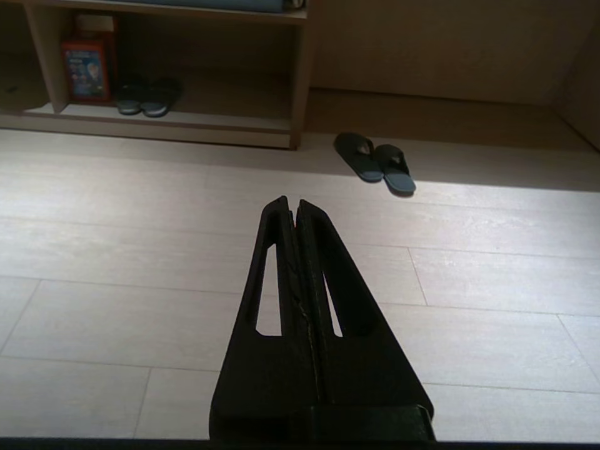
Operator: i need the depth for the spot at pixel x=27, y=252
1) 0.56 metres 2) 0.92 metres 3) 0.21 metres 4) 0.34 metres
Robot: 2) 0.92 metres
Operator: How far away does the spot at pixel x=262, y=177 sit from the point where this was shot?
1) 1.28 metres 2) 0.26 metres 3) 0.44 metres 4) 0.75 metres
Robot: 1) 1.28 metres
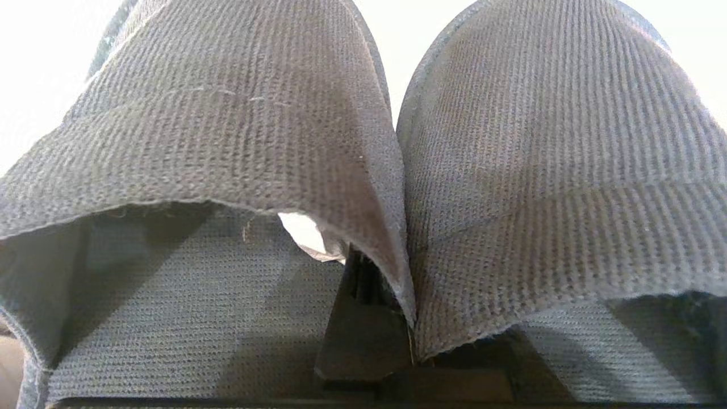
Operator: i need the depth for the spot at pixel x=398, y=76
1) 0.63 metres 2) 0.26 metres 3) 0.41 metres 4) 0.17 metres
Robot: 3) 0.41 metres
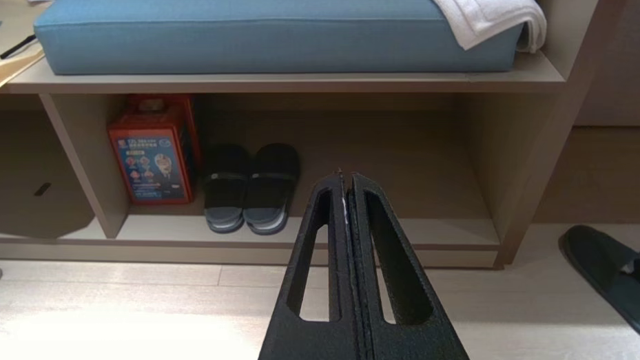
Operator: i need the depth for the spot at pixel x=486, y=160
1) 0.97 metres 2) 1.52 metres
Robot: 1) 0.97 metres
